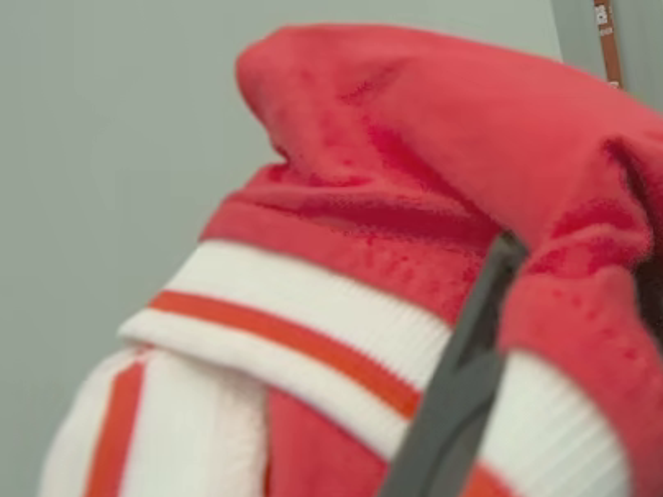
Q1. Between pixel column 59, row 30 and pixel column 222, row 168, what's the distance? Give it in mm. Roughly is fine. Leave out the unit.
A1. 128

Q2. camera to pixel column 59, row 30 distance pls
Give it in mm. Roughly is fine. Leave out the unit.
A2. 543

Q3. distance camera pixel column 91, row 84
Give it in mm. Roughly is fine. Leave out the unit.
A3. 556

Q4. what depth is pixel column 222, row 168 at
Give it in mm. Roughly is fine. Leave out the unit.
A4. 576

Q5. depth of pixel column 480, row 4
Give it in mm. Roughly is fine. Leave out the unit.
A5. 542

